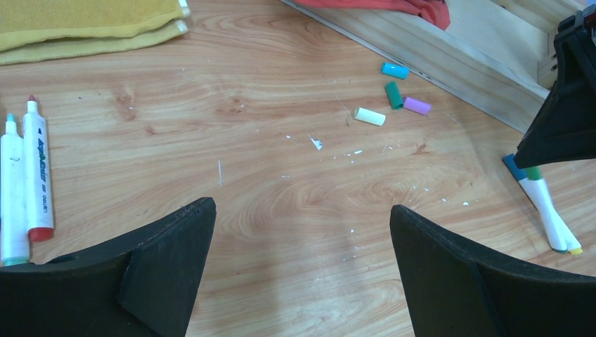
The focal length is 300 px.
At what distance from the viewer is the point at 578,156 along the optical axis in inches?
9.72

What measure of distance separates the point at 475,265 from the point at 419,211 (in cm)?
22.5

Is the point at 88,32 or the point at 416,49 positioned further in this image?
the point at 416,49

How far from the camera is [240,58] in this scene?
299 mm

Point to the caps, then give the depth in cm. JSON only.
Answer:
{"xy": [393, 95], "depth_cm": 32.7}

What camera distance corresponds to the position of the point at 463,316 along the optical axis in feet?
0.26

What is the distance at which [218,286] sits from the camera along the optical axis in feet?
0.72

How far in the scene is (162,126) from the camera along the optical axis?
0.25m

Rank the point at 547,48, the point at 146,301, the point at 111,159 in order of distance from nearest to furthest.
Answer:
the point at 146,301 < the point at 111,159 < the point at 547,48

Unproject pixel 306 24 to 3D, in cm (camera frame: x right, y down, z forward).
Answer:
(0.3, -16.7, 34.1)

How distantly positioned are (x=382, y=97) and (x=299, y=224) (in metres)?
0.17

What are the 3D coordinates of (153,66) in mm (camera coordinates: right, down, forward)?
(-134, -94, 270)

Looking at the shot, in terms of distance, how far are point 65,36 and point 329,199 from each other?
0.860ft

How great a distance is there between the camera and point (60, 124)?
0.23m

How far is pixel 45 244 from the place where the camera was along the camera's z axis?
200mm

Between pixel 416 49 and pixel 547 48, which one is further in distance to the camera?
pixel 547 48

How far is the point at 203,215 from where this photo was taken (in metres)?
0.13

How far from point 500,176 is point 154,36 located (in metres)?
0.38
